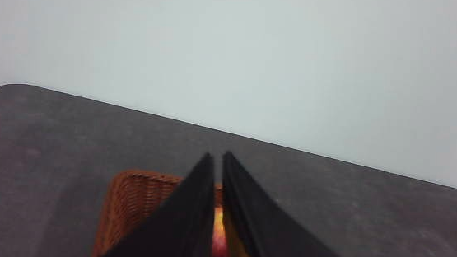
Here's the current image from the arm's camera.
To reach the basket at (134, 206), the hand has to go left.
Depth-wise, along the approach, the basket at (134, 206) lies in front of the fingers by 29.0 cm.
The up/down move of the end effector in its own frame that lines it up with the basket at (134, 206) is 26.0 cm down.
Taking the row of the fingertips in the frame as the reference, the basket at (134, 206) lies below it.
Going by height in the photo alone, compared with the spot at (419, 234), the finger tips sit higher.
